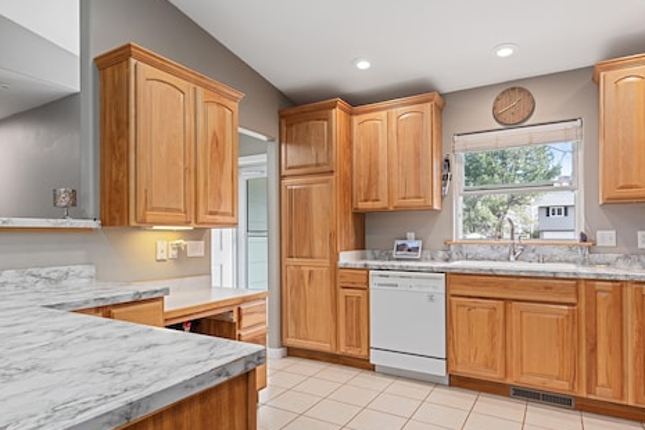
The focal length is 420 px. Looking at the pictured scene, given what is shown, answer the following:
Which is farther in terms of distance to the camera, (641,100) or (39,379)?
(641,100)

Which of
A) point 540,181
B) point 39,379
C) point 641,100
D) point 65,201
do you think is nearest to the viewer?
point 39,379

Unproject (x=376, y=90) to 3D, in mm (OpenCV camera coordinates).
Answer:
(496, -1146, 3999)

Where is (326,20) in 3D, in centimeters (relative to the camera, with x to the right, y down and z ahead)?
(3, -138, 307)

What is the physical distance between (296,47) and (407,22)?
35.3 inches

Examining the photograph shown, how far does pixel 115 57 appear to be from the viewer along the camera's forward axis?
2.45 meters

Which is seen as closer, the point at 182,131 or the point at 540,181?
the point at 182,131

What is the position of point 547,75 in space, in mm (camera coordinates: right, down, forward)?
(1803, -1116, 3520)

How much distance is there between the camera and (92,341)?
973 millimetres

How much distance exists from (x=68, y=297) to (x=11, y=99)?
170cm

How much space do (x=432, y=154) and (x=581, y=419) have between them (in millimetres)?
2160

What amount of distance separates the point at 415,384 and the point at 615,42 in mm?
2833

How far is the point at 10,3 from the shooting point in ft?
8.63

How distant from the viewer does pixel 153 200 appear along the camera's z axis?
247 cm

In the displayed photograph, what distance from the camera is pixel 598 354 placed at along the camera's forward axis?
2718 mm

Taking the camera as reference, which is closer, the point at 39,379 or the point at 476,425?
the point at 39,379

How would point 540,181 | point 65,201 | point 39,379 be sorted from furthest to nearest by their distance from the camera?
point 540,181
point 65,201
point 39,379

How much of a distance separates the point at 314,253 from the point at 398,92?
1.67 meters

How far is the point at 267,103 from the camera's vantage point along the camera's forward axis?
12.8 feet

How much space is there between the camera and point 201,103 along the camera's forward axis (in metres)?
2.84

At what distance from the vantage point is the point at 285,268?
12.9 ft

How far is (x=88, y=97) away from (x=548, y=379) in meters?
3.44

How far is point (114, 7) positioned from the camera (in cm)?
266
